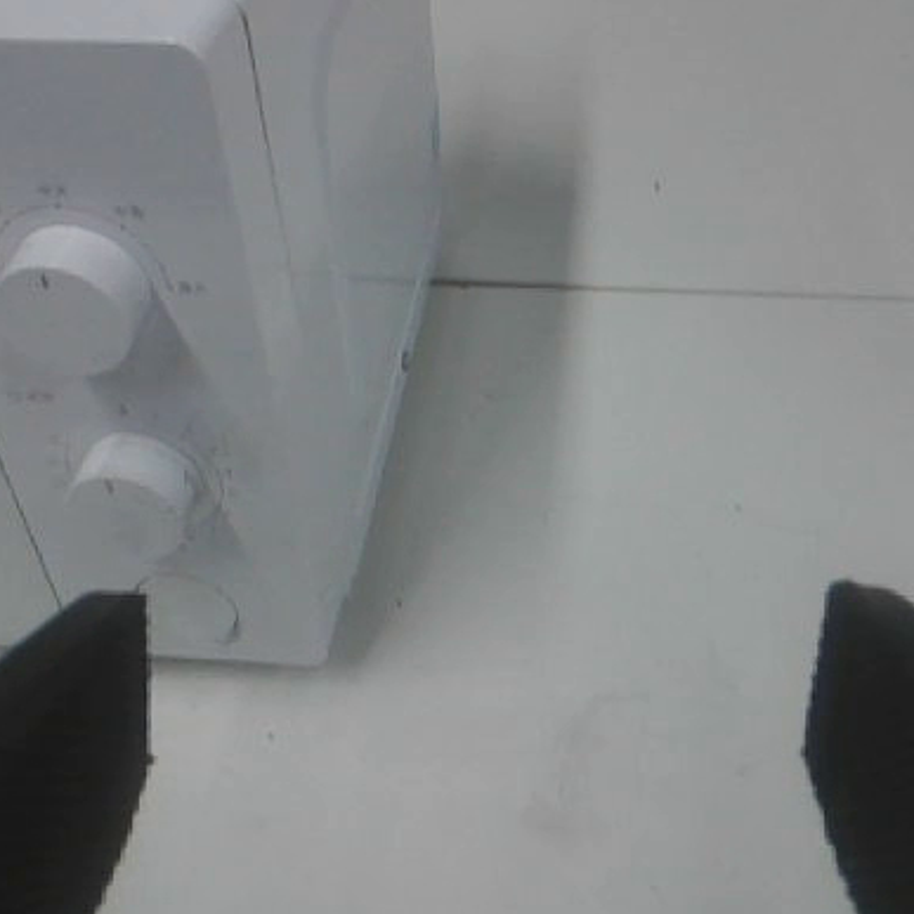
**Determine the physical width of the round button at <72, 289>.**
About 0.036 meters

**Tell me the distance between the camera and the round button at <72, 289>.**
About 0.304 meters

